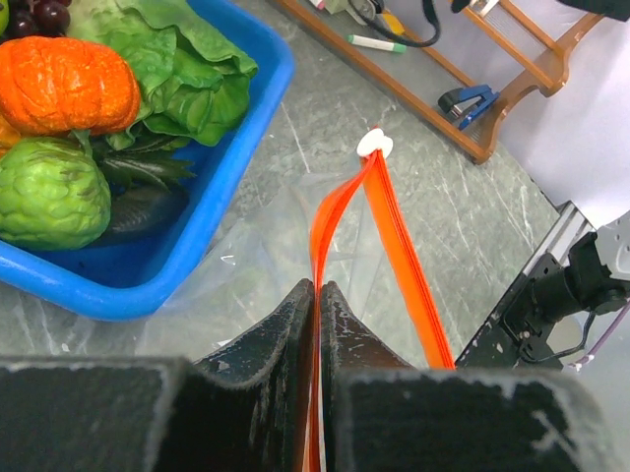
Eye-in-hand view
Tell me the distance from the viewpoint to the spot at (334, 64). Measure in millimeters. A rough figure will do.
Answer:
641 mm.
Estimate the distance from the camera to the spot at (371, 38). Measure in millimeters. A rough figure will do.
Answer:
687 mm.
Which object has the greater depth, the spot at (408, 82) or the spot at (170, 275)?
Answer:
The spot at (408, 82).
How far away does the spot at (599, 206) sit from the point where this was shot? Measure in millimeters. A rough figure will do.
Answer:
760 mm.
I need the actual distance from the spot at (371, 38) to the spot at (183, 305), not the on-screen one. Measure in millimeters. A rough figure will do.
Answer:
532 mm.
